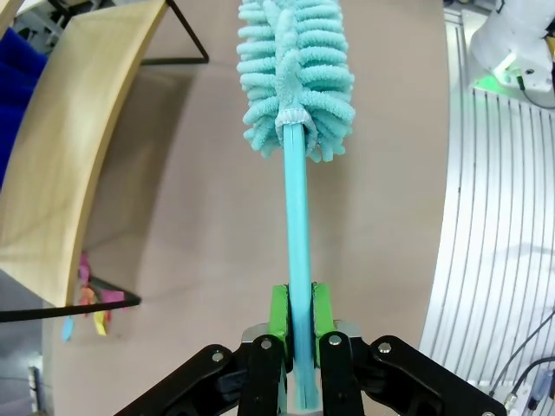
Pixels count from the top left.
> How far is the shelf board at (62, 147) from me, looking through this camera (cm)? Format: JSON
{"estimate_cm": 31.3}
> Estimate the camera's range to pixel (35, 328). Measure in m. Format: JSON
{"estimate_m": 1.508}
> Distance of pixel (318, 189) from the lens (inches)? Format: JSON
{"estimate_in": 16.6}
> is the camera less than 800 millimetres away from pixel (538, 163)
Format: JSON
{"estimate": true}
